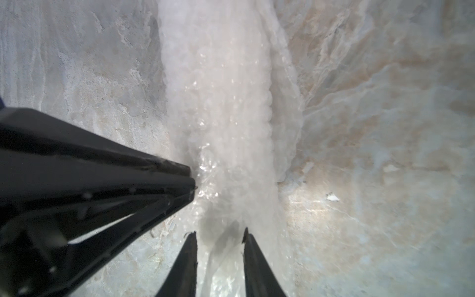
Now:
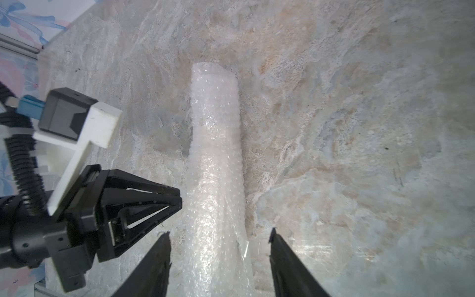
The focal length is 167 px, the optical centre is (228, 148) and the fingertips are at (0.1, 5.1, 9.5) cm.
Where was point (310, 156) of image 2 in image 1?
[387, 38]
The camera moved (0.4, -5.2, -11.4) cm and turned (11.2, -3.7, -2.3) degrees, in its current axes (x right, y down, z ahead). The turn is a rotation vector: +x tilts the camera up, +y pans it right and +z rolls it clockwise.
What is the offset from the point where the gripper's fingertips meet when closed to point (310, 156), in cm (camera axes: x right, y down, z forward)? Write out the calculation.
In image 1: (387, 38)
Lens distortion: small
With the camera's turn undone = (387, 38) rotated by (-11.2, 3.7, 2.3) degrees = (395, 81)
Disparity in x = 395 − 310 = 85 px
Pixels from centre = 395 − 228 = 167 px
Depth = (focal length × move right − pixels from centre × move ahead) / disparity = (167 × 0.4 − 167 × (-11.4)) / 85 = (66.8 − (-1903.8)) / 85 = 1970.6 / 85 = 23.2 cm
Right of the camera ≈ 11.5 cm
Down from the camera ≈ 1.0 cm
Offset = (right, down, depth) − fingertips = (11.5, 1.0, 23.2) − (0.1, 5.1, 9.5) = (11.4, -4.1, 13.7) cm
If I closed now, would that point be between the fingertips? no
